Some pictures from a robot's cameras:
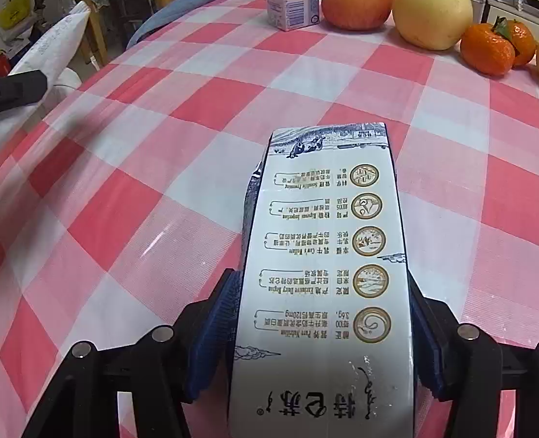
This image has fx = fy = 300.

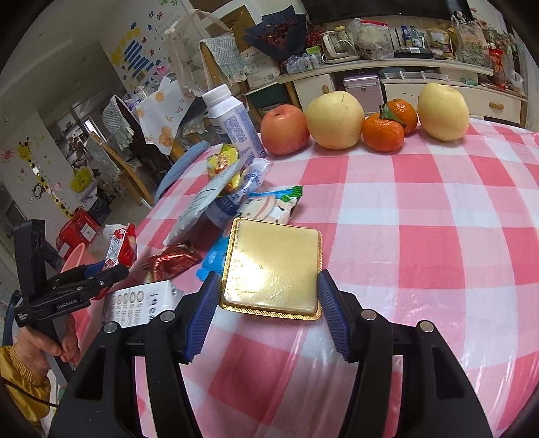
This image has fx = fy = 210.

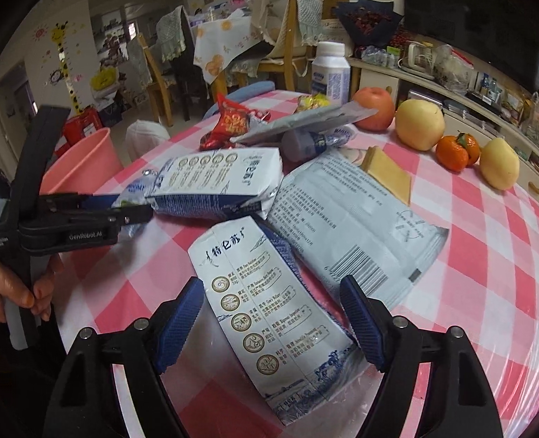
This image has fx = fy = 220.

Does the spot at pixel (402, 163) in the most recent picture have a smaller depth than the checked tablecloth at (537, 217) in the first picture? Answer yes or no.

no

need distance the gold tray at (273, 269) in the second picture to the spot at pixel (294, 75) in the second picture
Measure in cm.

about 131 cm

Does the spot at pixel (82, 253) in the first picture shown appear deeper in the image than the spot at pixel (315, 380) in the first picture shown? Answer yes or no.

yes

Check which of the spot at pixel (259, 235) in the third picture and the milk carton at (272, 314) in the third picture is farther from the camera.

the spot at pixel (259, 235) in the third picture

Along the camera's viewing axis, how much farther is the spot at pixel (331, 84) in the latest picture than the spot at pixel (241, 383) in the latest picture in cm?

about 16 cm

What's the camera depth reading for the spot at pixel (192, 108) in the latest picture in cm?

about 177 cm

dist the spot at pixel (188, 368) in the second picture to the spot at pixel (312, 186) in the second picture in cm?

about 22 cm

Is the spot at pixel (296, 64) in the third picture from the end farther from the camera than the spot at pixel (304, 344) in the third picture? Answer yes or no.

yes

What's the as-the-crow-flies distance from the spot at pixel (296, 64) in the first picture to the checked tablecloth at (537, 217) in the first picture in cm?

about 22 cm

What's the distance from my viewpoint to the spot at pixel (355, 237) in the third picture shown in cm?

about 13 cm

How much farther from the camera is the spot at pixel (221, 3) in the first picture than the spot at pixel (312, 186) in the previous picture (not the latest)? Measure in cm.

15 cm

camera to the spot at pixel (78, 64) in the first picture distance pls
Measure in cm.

about 165 cm

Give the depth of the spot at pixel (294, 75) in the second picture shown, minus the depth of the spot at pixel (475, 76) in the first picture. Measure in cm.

83 cm

